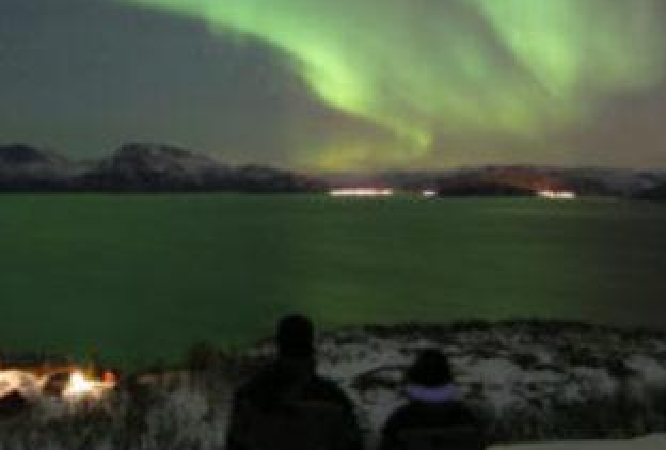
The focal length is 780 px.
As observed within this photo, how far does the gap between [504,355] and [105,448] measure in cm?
1543

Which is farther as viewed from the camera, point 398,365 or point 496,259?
point 496,259

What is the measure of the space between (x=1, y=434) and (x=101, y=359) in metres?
14.6

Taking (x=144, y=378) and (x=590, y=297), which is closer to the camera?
(x=144, y=378)

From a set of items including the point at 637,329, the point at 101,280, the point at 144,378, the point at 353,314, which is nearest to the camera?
the point at 144,378

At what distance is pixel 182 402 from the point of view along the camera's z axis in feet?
62.5

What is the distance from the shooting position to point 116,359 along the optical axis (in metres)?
30.2

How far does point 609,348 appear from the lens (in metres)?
29.1

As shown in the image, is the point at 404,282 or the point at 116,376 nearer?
the point at 116,376

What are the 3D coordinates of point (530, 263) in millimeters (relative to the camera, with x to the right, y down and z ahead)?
(18695, 3799, 76533)

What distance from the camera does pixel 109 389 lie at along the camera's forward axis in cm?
2050

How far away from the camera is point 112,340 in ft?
113

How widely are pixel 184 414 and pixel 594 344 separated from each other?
17.8 metres

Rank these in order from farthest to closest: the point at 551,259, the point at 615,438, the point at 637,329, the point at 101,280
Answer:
the point at 551,259, the point at 101,280, the point at 637,329, the point at 615,438

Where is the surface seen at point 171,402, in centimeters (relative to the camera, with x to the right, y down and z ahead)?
(-401, 440, 1900)

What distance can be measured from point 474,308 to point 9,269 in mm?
36383

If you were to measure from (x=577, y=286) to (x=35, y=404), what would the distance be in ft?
154

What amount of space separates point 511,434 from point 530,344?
12920mm

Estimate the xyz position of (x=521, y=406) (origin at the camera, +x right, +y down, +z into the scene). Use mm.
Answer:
(4852, 4733, 20587)

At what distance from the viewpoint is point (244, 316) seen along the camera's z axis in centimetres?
4302

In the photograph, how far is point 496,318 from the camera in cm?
4223

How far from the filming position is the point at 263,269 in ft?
223

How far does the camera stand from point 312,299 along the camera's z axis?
50.9 meters
